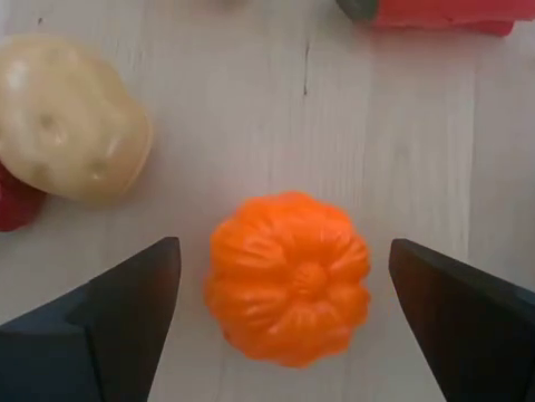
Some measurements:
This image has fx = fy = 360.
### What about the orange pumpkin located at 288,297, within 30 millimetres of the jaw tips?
Yes

